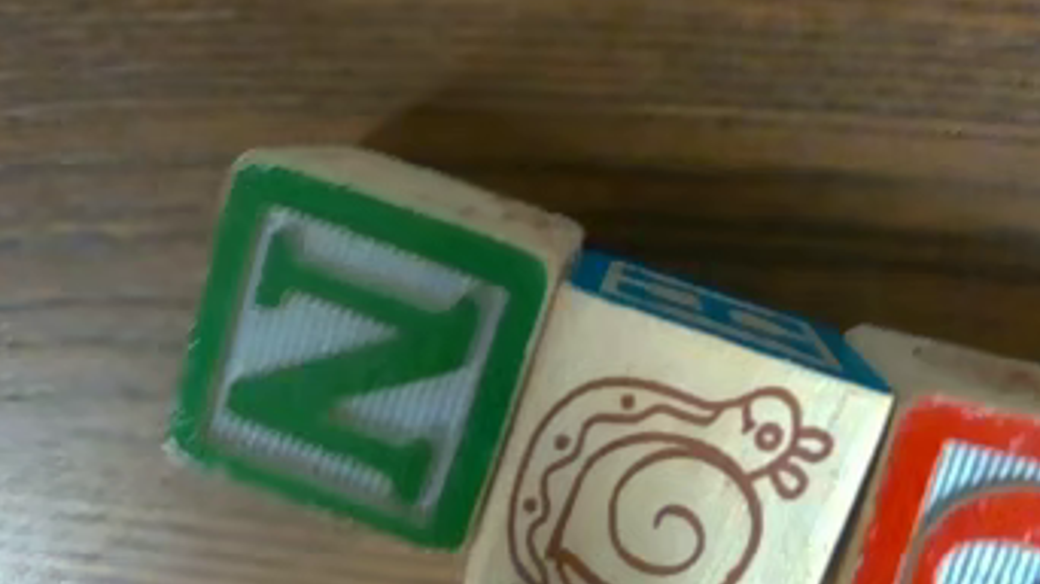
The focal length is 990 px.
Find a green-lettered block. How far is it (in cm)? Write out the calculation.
Position in the image: (387, 272)
Endpoints: (207, 280), (514, 389)
Size in pixels = √((514 - 207)² + (389 - 280)²) = 326 px
Real size ≈ 2.9 cm
Distance = focal length × real size / size in pixels = 990 × 2.9 / 326 = 8.8 cm
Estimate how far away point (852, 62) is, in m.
0.11
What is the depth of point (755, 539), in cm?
8.6
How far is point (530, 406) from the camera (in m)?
0.09
